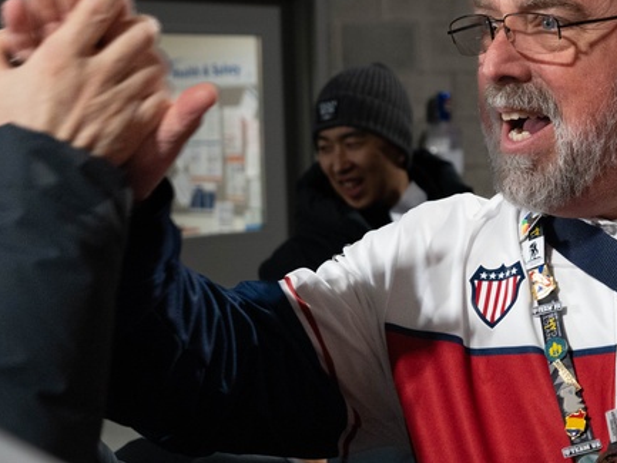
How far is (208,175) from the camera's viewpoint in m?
5.71

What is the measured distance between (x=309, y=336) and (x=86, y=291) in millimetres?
831

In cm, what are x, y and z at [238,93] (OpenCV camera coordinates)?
(-32, -64, 577)

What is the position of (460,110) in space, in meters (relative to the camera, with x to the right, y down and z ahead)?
(0.77, -0.62, 6.17)

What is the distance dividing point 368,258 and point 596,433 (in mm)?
425

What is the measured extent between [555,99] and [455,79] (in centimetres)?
455

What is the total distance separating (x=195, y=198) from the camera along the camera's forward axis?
566cm

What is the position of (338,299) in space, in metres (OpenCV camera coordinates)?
(0.04, 0.09, 1.68)

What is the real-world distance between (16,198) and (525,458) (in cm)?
86

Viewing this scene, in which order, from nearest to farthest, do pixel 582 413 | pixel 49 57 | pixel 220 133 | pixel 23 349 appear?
pixel 23 349 < pixel 49 57 < pixel 582 413 < pixel 220 133

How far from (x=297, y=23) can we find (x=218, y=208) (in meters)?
0.94

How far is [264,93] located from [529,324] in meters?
4.33

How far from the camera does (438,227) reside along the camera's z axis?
5.62 ft

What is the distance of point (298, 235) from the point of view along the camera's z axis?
3.86 m

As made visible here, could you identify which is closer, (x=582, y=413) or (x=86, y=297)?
(x=86, y=297)

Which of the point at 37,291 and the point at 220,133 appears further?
the point at 220,133

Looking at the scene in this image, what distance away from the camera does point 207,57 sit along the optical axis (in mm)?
5646

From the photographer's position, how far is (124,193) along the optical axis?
933mm

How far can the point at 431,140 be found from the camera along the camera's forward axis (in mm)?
5979

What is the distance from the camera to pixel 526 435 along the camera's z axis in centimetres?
152

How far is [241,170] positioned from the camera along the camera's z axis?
576cm

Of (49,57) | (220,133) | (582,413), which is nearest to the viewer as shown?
(49,57)

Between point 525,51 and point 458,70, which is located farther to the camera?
point 458,70
